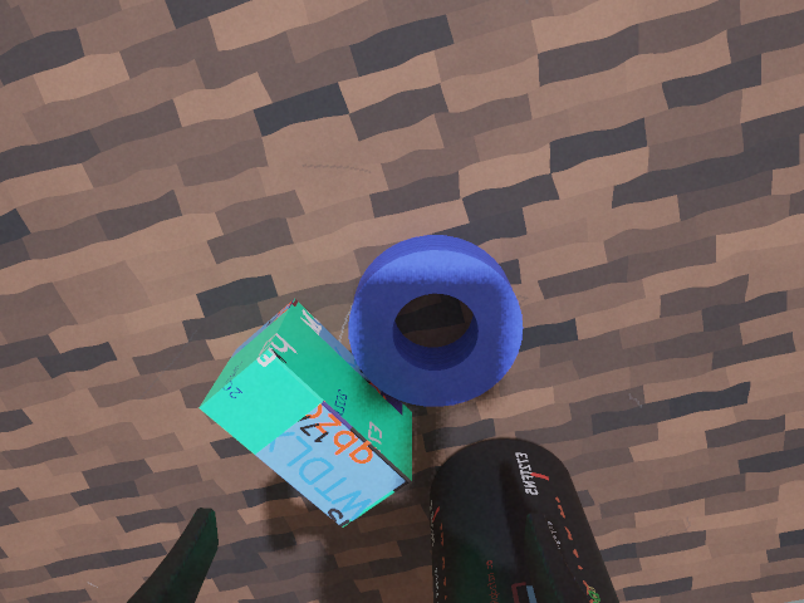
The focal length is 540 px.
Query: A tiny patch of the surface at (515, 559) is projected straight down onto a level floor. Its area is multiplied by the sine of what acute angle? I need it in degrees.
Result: roughly 0 degrees
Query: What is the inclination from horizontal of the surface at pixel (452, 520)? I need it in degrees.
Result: roughly 90 degrees
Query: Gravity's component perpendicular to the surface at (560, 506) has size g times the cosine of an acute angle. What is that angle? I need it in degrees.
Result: roughly 90 degrees
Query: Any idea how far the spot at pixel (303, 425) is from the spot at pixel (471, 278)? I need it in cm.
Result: roughly 7.8 cm
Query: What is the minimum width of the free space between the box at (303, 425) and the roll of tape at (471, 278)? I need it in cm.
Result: roughly 0.5 cm
